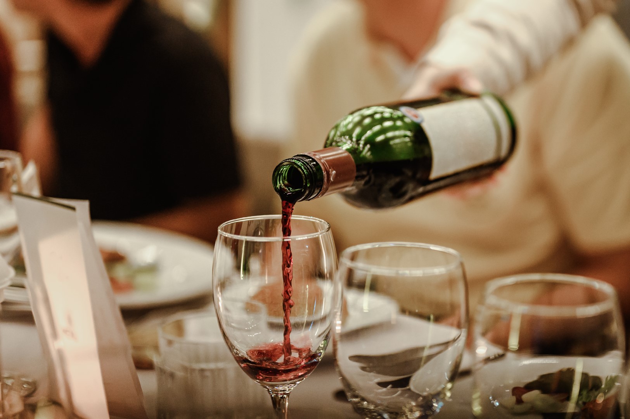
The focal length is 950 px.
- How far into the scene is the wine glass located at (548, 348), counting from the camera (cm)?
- approximately 58.5 cm
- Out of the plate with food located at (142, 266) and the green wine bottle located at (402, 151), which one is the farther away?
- the plate with food
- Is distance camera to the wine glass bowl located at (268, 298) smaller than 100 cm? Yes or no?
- yes
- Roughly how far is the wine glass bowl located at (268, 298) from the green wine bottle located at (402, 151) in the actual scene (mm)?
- approximately 233 mm
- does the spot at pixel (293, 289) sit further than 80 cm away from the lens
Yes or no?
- no
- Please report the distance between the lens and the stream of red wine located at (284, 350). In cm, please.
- approximately 55.6 cm
